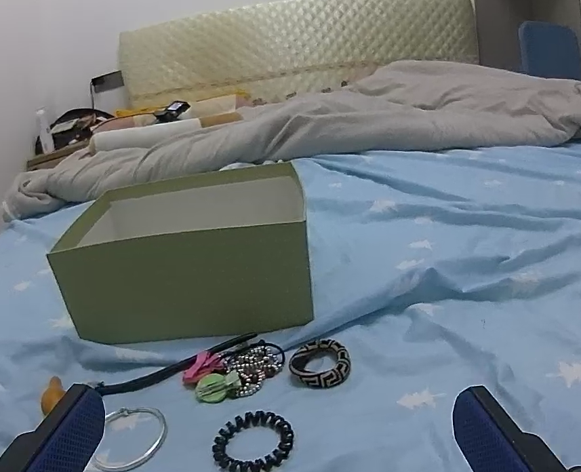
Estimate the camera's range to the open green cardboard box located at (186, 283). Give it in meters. About 0.359 m from the camera.
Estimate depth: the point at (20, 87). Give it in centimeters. It's about 158.1 cm away.
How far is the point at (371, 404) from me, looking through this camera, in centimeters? Somewhere near 28.3 cm.
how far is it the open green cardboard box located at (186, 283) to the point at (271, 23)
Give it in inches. I'd say 70.5 in.
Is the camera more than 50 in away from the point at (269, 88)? Yes.
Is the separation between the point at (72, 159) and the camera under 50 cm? No.
